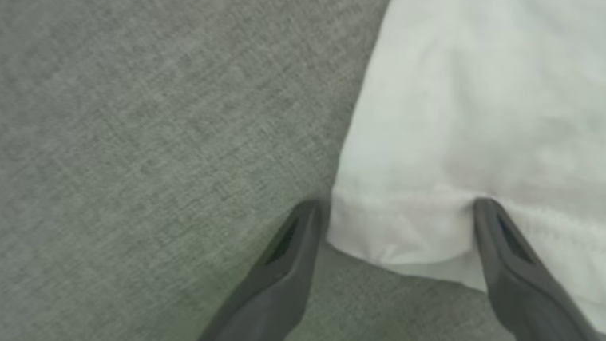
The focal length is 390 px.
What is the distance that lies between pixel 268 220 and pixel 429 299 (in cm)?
4.2

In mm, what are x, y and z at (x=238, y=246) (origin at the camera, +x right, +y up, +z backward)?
(-15, -18, -95)

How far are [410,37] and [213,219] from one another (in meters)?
0.061

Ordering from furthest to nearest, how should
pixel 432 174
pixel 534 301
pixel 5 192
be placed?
pixel 5 192, pixel 432 174, pixel 534 301

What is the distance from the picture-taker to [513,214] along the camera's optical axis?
0.088 m

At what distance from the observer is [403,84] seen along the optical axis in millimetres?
82

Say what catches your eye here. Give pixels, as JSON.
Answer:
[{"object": "garment", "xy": [590, 111]}]

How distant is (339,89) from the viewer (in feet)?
0.265

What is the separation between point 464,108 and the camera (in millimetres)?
83

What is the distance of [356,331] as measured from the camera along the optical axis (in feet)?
0.303

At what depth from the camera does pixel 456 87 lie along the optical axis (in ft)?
0.271

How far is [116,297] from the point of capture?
4.13 inches

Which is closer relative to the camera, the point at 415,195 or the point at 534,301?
the point at 534,301

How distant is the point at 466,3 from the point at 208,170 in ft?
0.225

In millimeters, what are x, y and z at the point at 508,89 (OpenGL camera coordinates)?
(47, 19, -83)

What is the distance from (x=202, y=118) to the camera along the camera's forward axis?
0.304ft

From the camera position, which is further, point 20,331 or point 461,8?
point 20,331
